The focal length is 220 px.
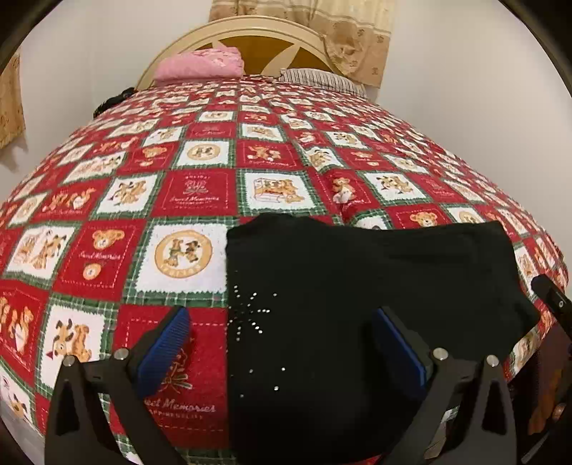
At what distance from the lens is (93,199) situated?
0.20 m

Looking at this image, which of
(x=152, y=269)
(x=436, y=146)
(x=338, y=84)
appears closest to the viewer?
(x=152, y=269)

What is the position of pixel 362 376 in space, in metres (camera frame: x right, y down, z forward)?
(0.044, 0.070, 0.095)

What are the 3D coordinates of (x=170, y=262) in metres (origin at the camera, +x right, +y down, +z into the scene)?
(-0.086, 0.015, 0.158)

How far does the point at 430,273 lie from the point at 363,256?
0.181ft

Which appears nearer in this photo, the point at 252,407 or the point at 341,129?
the point at 252,407

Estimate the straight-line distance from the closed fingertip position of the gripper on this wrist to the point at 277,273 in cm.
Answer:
1.7

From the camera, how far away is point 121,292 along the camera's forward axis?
0.13 metres

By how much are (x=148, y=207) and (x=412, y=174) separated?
378 millimetres

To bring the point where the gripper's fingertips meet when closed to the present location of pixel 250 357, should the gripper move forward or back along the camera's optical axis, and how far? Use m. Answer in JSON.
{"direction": "back", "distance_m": 0.027}

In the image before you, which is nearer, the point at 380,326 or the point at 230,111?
the point at 380,326

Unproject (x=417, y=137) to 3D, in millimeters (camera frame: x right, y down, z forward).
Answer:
(519, -400, 632)

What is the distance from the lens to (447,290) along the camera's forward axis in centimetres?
12.0

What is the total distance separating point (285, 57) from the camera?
119.3 centimetres

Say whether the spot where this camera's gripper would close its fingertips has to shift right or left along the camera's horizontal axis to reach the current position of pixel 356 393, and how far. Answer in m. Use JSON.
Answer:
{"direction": "right", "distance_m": 0.041}

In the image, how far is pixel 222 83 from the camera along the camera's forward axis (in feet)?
2.81

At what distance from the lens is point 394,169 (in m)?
0.31

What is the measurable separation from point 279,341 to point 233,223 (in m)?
0.12

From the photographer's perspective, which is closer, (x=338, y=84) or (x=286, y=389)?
(x=286, y=389)

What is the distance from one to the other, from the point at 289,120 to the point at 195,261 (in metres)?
0.43

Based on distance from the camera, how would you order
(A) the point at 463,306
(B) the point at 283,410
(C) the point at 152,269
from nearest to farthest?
(B) the point at 283,410, (A) the point at 463,306, (C) the point at 152,269

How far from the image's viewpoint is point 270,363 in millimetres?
102

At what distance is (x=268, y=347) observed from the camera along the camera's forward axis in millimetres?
107

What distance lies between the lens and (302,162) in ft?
0.96

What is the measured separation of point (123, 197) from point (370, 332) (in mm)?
276

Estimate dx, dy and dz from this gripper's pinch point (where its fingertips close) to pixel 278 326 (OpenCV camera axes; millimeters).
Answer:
(0, 10, -17)

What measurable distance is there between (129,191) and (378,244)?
27.0 cm
